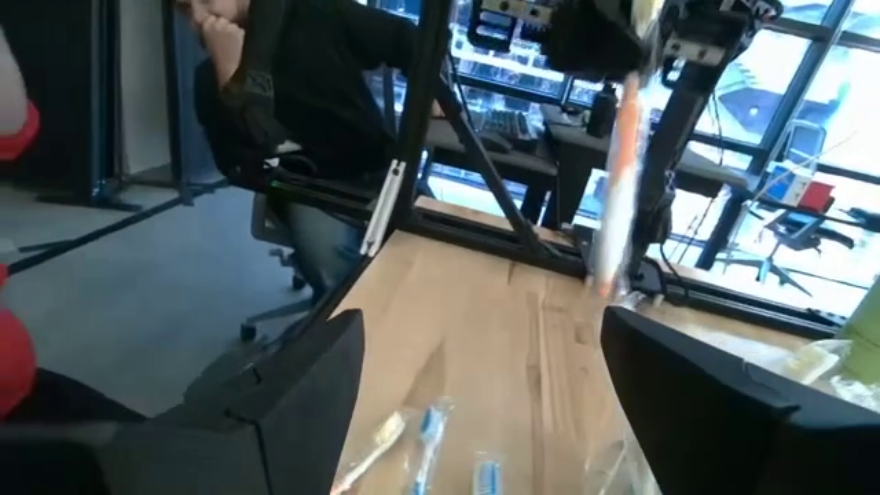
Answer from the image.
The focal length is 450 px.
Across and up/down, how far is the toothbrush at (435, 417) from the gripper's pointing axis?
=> 2.2 centimeters to the left; 20.3 centimeters down
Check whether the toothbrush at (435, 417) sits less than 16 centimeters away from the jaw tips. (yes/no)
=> no
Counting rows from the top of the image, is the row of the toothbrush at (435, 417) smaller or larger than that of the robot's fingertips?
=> larger
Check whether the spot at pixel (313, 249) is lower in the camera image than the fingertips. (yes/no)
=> no
